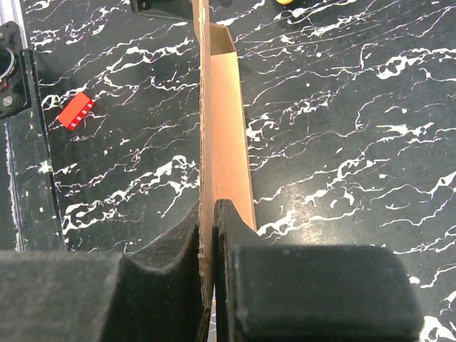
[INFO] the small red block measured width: 3.1 cm.
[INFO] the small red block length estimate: 5.8 cm.
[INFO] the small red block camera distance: 44.6 cm.
